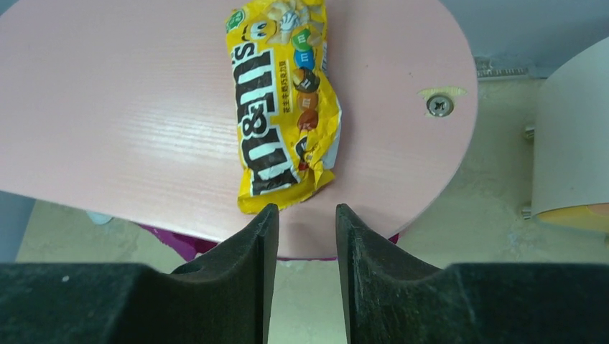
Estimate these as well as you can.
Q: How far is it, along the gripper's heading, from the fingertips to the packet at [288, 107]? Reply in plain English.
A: The remaining forward travel before the fingers are even with the packet at [288, 107] is 0.039 meters.
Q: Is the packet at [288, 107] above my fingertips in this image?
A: Yes.
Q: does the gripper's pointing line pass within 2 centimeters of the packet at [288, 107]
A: No.
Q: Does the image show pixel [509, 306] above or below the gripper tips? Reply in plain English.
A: In the image, pixel [509, 306] is below the gripper tips.
